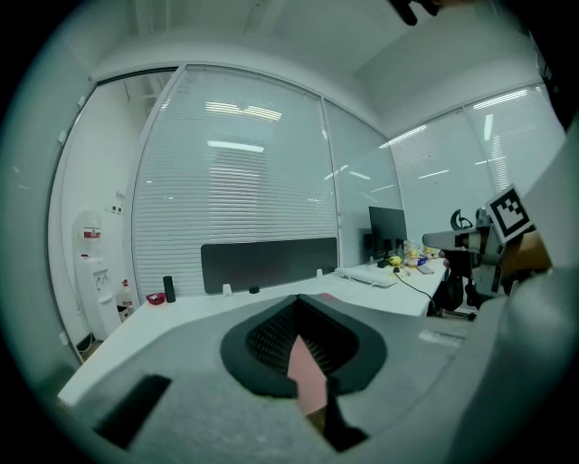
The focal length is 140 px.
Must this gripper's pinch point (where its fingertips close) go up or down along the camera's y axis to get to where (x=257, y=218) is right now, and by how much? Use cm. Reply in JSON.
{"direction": "up", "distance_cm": 11.0}

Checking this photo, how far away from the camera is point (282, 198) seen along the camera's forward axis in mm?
793

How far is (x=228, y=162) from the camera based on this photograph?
66.4 cm

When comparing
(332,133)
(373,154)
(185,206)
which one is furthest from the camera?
(373,154)

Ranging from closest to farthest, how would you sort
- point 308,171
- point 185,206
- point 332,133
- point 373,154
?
point 185,206
point 308,171
point 332,133
point 373,154

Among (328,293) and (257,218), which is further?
(257,218)

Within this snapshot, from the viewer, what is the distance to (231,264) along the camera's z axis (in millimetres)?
618

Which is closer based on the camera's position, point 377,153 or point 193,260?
point 193,260

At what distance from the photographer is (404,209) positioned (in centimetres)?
148.5

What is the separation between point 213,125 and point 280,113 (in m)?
0.47

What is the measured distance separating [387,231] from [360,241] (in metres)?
0.24

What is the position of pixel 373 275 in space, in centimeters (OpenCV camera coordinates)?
(42.9, 25.1, 65.7)

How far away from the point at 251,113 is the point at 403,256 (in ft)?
5.13

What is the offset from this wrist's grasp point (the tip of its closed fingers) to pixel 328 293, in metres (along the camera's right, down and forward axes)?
(0.159, 0.247, 0.489)

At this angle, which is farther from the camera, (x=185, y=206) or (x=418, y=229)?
(x=418, y=229)

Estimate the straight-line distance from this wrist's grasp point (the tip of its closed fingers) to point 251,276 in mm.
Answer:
620

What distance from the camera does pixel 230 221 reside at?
660 millimetres

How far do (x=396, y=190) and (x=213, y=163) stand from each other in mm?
1936

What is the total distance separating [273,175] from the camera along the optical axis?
77.5cm

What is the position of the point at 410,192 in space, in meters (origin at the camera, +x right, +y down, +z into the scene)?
(1.489, -0.469, 1.405)

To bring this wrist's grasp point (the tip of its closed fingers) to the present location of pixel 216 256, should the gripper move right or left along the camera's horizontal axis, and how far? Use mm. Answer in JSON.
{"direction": "left", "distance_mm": 369}

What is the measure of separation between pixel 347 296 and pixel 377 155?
62.15 inches

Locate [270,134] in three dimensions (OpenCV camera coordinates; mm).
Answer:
(-145, -615, 780)

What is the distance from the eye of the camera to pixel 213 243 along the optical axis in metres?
0.62

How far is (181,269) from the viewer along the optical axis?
542mm

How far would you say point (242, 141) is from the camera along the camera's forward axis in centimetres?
70.1

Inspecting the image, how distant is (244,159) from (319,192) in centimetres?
52.2
